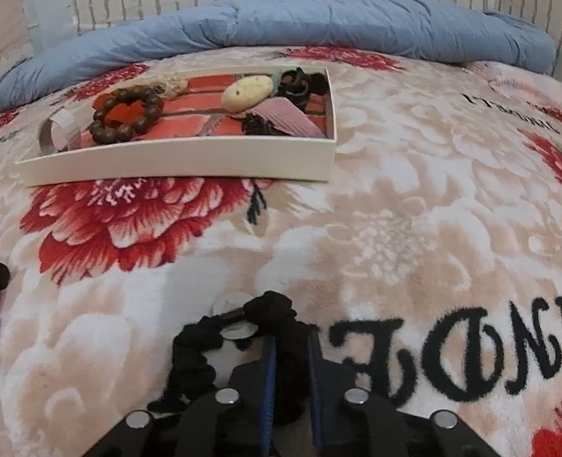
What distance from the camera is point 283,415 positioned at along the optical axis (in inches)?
3.78

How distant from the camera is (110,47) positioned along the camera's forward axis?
2.045 ft

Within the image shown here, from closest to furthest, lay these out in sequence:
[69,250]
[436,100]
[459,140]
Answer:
[69,250] < [459,140] < [436,100]

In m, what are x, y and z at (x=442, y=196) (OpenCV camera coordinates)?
(0.120, -0.027, 0.194)

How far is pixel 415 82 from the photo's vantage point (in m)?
0.434

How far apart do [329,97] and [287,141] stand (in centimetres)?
12.6

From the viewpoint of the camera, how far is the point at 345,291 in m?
0.145

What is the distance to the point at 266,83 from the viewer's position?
266 mm

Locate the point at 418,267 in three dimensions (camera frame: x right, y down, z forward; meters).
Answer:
(0.077, 0.020, 0.150)

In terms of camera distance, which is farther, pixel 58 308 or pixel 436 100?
pixel 436 100

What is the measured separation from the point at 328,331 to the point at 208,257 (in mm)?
80

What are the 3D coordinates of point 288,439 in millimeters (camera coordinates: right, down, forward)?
(2, 80, 91)

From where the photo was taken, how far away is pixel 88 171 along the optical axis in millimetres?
220

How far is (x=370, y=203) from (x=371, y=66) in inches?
17.37

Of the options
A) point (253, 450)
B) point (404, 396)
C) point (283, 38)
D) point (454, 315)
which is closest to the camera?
point (253, 450)

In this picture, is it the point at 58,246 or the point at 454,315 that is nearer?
the point at 454,315

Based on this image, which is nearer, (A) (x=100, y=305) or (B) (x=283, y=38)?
(A) (x=100, y=305)

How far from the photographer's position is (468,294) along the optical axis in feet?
0.438

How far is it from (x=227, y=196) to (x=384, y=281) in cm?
12.2

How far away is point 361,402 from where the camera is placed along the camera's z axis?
0.226 feet

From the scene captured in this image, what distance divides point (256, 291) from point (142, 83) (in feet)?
1.338

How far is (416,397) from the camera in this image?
100mm

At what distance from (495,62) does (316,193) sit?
80.8 centimetres
